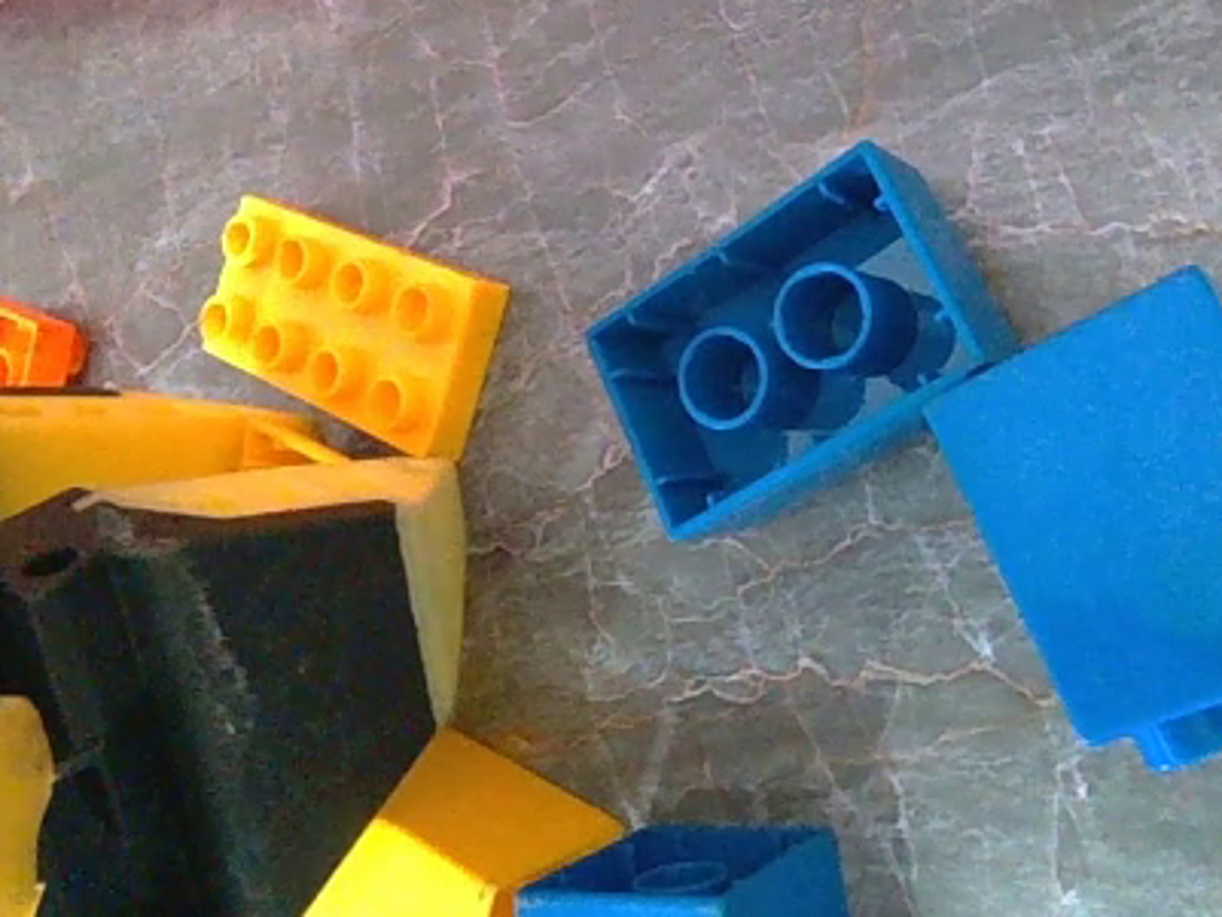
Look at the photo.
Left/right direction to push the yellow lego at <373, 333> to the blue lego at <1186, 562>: right.
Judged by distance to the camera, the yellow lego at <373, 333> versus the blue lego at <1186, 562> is farther.
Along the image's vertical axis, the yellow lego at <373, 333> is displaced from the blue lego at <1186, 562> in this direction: up.
